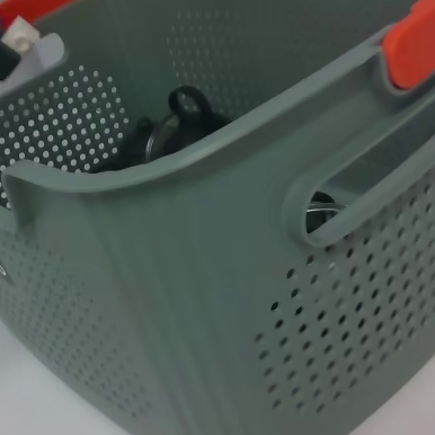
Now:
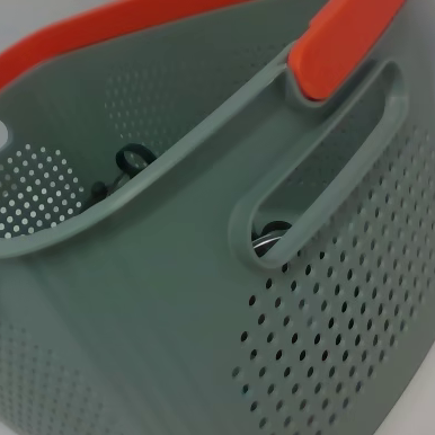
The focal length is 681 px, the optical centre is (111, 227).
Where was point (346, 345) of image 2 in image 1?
[367, 329]
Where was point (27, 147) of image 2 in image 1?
[80, 68]
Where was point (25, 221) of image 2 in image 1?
[65, 142]
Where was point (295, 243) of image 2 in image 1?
[345, 227]
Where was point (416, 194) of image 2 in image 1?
out of view
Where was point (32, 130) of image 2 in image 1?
[88, 52]
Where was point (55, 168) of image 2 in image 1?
[104, 95]
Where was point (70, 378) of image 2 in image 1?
[97, 311]
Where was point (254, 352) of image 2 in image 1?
[280, 322]
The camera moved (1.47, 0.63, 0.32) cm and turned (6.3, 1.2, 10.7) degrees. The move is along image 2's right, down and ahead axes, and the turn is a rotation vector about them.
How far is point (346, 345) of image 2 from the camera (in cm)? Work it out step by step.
Match in image 1: (367, 329)
Lens distortion: small
Corrected for the turn = (367, 329) rotated by (-6.3, -1.2, -10.7) degrees = (377, 356)
Parallax in x = 377 - 346 = 31 px
Pixels from centre = 377 - 111 = 266 px
Depth = (focal length · move right - pixels from centre · move ahead) / parallax = (681 · 1.47 - 266 · 0.32) / 31 = (1001.07 - 85.12) / 31 = 915.95 / 31 = 29.5 cm
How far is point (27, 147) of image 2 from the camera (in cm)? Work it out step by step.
Match in image 1: (80, 68)
Lens distortion: small
Corrected for the turn = (80, 68) rotated by (-6.3, -1.2, -10.7) degrees = (45, 154)
Parallax in x = 45 - 27 = 18 px
Pixels from centre = 45 - 111 = -66 px
Depth = (focal length · move right - pixels from centre · move ahead) / parallax = (681 · 1.47 - (-66) · 0.32) / 18 = (1001.07 - (-21.12)) / 18 = 1022.19 / 18 = 56.8 cm
